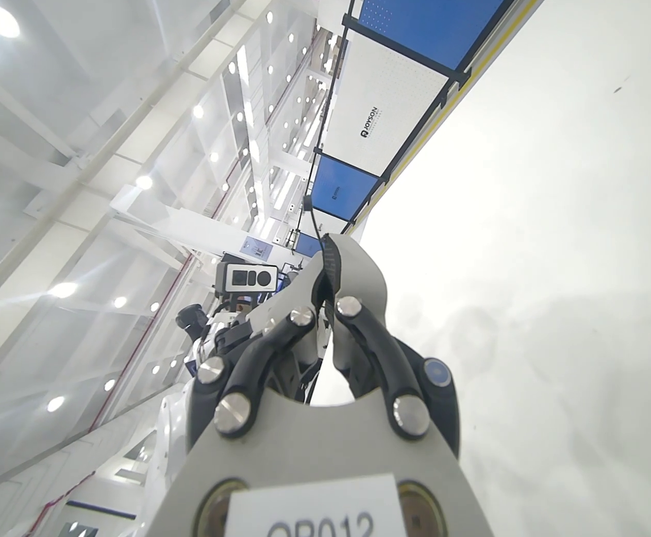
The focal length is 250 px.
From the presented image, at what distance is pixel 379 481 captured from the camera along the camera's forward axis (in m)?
0.052

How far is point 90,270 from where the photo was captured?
3698 millimetres

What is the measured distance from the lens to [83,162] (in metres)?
3.187

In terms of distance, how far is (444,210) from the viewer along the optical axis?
29.4 centimetres

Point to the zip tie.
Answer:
(307, 203)

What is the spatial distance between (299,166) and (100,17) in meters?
4.031

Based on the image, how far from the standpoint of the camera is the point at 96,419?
14.811 ft

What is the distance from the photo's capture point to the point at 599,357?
0.364 ft

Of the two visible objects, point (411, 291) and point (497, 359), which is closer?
point (497, 359)

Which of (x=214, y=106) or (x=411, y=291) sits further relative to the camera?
(x=214, y=106)

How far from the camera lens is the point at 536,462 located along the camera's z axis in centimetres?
12.3

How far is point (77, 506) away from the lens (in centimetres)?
379.9

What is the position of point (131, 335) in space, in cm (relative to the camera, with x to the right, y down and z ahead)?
(-389.4, 132.8, 485.4)

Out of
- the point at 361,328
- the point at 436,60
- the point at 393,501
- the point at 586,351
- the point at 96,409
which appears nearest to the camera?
the point at 393,501

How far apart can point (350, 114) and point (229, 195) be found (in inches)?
175.55

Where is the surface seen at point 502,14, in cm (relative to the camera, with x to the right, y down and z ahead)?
(121.7, -174.2, 142.2)

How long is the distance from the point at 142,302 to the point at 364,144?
5254 millimetres

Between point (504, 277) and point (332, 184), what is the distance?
3491mm
